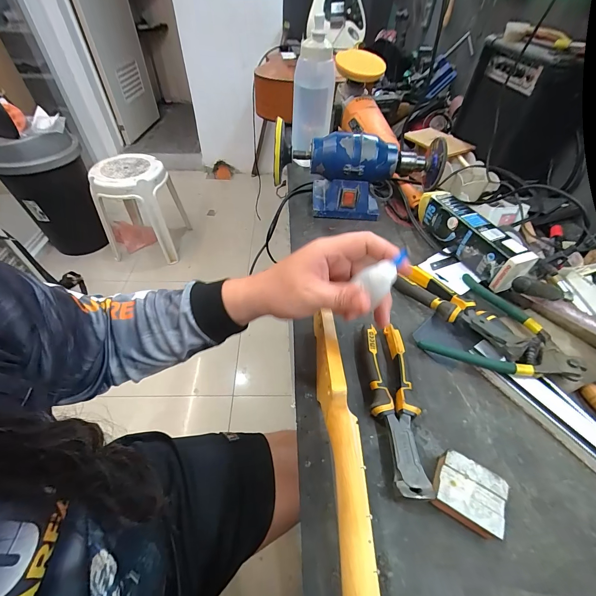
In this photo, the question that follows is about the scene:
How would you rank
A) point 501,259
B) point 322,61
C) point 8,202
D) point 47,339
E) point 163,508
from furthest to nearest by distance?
point 8,202 → point 322,61 → point 501,259 → point 163,508 → point 47,339

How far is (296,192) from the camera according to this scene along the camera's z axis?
690 millimetres

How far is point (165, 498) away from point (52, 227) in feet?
5.38

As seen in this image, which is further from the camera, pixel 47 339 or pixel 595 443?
pixel 595 443

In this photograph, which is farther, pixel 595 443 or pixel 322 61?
pixel 322 61

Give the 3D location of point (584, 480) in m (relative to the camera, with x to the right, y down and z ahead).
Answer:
(0.305, 0.194, 0.317)

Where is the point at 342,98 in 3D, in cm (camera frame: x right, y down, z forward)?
(11.4, -51.4, 76.6)

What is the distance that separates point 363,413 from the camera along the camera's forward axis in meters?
0.36

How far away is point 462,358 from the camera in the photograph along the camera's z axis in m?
0.38

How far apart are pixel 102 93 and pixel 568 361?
2.97 m

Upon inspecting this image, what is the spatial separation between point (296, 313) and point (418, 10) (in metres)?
1.51

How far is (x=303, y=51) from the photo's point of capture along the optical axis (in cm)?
64.1

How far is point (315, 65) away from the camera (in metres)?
0.63

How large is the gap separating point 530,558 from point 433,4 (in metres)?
1.66

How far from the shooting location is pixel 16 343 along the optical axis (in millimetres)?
210

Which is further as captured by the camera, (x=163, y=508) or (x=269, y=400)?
(x=269, y=400)

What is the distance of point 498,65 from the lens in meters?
0.65

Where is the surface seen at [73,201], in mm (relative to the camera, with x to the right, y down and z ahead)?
(-1085, -465, 1436)

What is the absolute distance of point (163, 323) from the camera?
13.84 inches

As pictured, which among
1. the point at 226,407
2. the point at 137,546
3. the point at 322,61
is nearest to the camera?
the point at 137,546

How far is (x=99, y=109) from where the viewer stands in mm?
2203

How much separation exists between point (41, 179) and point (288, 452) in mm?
1644

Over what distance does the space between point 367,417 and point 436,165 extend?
1.629ft
